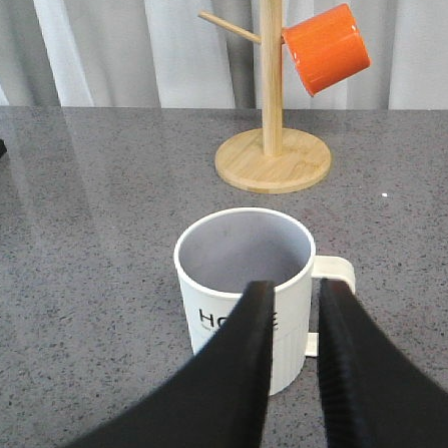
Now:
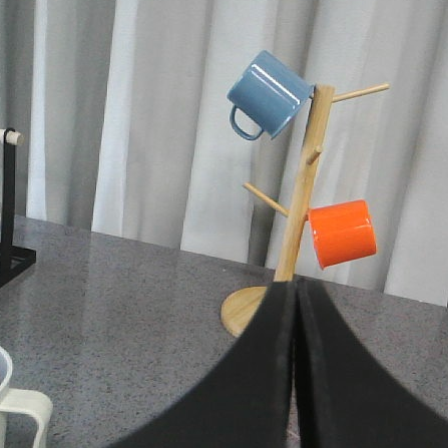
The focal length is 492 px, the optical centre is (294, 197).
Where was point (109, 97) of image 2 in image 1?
out of view
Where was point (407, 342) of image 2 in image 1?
[418, 155]
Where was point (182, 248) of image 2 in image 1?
[163, 105]
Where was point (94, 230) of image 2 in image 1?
[63, 104]
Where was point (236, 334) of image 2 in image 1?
[234, 183]
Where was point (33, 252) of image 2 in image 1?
[0, 141]
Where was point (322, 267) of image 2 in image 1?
[311, 94]
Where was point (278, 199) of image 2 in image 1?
[250, 27]
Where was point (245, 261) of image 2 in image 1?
[232, 106]
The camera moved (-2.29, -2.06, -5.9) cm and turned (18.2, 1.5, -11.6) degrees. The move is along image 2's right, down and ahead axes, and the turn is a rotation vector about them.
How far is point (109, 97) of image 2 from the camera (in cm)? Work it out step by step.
Match in image 1: out of view, so can't triangulate
Depth by eye ≈ 67.6 cm
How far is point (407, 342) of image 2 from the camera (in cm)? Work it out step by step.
Match in image 1: (418, 155)
Lens distortion: small
Without the rotation = (418, 155) rotated by (-18.2, -1.5, 11.6) degrees = (398, 338)
Shift in x = 398 − 407 = -9 px, too small to triangulate
Depth by eye ≈ 61.9 cm
